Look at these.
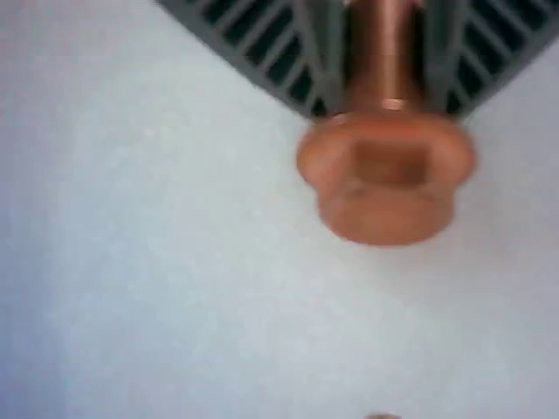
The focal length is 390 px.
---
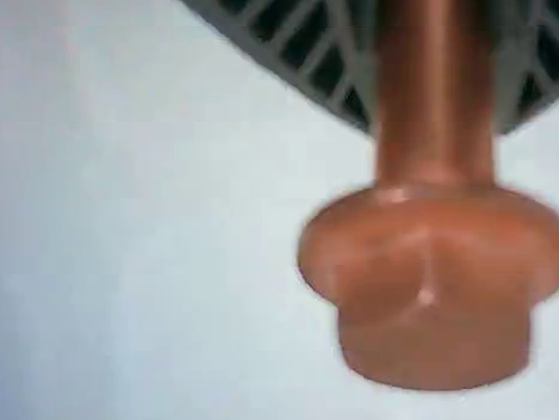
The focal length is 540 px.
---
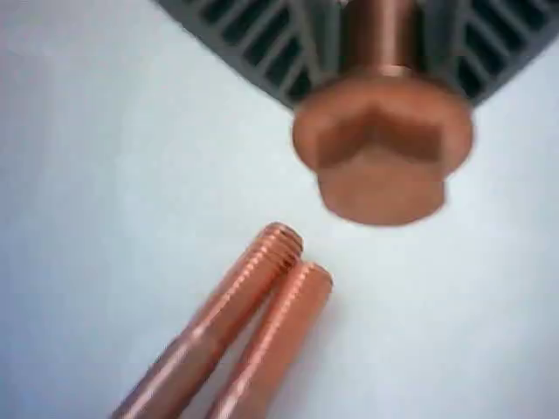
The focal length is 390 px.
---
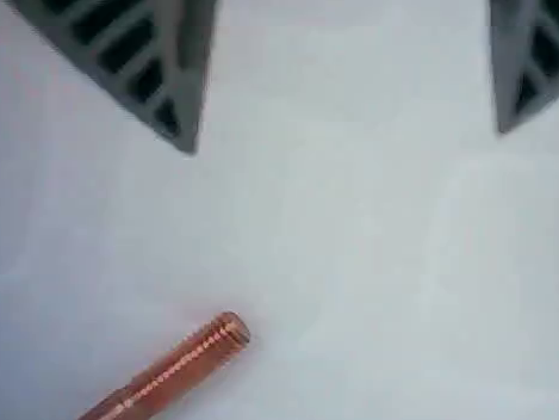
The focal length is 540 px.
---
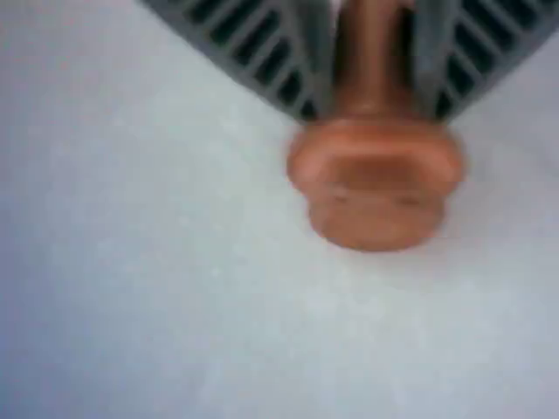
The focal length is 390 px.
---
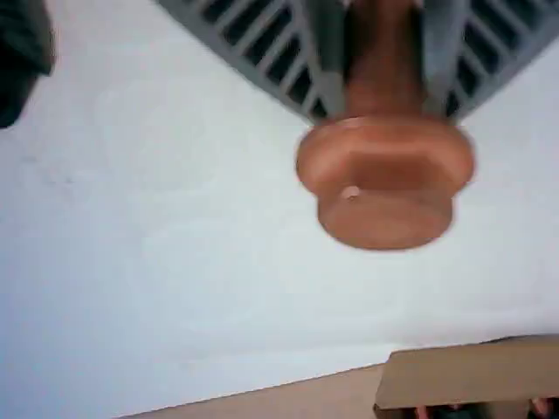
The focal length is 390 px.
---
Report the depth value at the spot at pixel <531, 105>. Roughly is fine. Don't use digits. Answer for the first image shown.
twelve centimetres
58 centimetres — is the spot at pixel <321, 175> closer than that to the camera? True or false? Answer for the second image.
true
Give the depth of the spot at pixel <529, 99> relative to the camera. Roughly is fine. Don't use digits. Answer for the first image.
twelve centimetres
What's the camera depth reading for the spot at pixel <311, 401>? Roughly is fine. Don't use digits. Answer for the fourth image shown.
twenty centimetres
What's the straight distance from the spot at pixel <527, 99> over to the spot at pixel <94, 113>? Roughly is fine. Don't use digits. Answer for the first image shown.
thirteen centimetres
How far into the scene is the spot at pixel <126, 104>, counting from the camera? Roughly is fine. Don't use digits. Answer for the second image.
twenty-six centimetres
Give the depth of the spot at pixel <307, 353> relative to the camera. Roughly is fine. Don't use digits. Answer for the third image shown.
twenty-three centimetres
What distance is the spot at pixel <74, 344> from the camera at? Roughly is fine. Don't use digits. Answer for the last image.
twenty-nine centimetres
